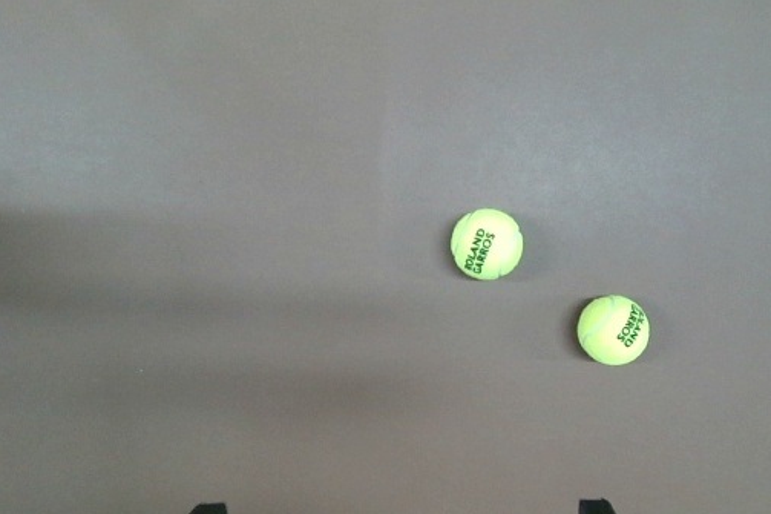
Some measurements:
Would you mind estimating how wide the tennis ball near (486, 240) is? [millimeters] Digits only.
66
